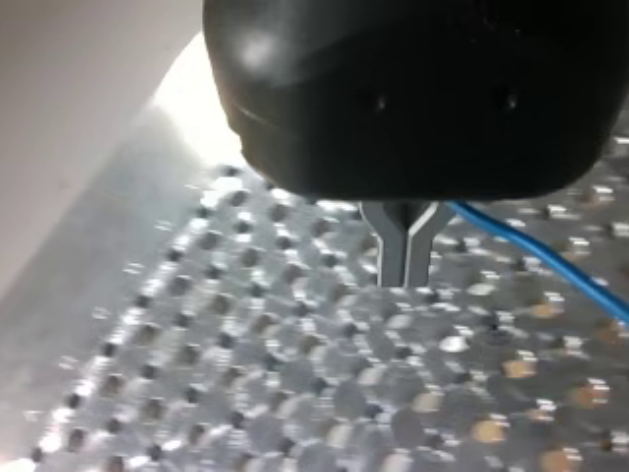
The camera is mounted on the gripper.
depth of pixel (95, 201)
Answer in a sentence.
Pixel (95, 201) sits about 0.254 metres away.

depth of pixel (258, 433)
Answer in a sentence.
Pixel (258, 433) sits about 0.181 metres away.

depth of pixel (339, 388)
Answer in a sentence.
Pixel (339, 388) sits about 0.180 metres away.

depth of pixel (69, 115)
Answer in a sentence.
Pixel (69, 115) sits about 0.290 metres away.

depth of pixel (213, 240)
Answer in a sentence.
Pixel (213, 240) sits about 0.223 metres away.

